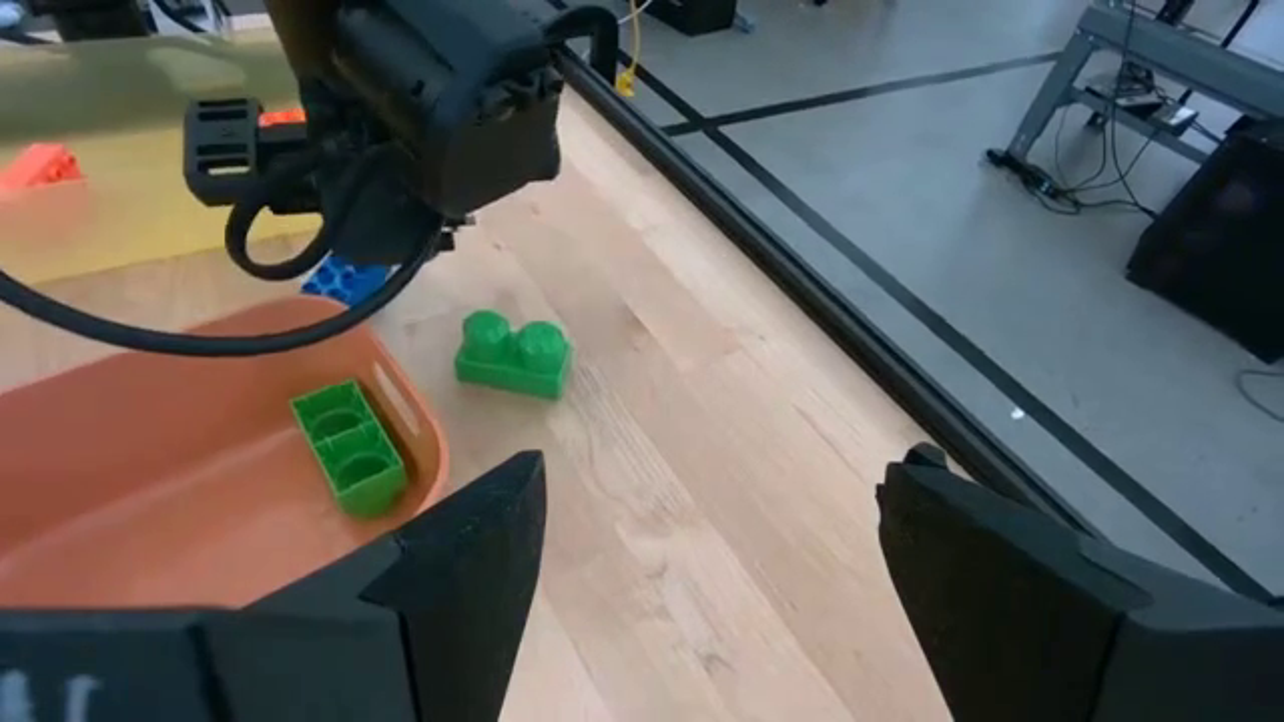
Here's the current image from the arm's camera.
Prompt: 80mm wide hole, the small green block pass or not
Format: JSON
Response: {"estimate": true}

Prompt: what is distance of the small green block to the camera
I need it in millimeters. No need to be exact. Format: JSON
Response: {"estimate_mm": 380}

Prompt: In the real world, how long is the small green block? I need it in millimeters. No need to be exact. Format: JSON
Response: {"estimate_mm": 63}

